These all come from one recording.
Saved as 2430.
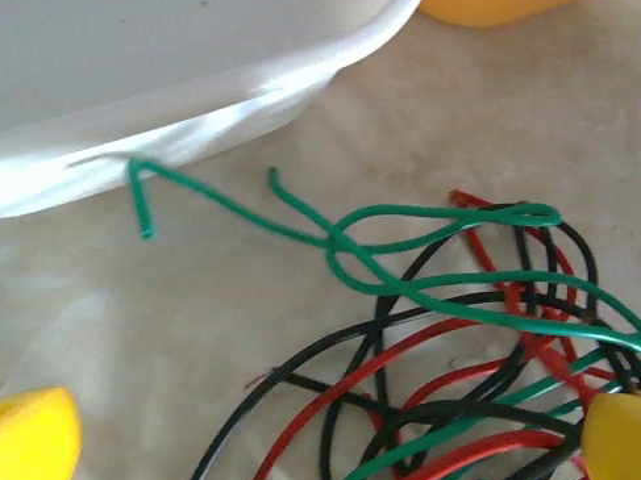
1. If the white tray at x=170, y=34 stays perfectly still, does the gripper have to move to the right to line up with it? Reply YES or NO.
NO
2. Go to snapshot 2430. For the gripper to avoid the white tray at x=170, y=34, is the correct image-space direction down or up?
down
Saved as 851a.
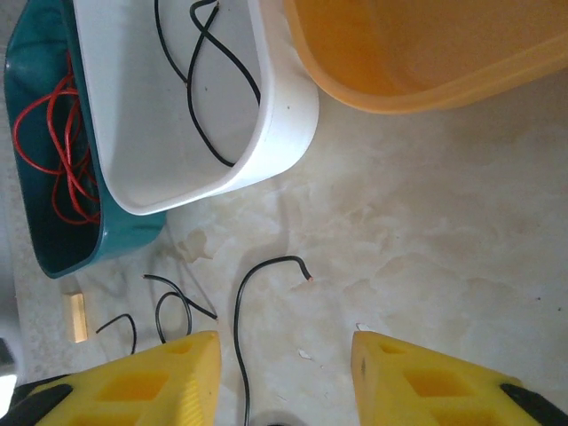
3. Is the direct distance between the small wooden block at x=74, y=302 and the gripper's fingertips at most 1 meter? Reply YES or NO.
YES
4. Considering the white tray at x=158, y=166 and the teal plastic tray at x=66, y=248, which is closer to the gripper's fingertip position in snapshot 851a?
the white tray
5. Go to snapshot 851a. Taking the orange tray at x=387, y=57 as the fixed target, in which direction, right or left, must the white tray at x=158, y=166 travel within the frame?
right
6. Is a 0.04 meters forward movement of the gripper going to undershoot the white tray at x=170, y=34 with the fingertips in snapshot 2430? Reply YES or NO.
YES
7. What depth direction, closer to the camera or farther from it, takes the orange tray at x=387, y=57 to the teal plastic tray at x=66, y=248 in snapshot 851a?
farther
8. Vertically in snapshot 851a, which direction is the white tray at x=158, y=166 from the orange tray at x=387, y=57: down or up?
down
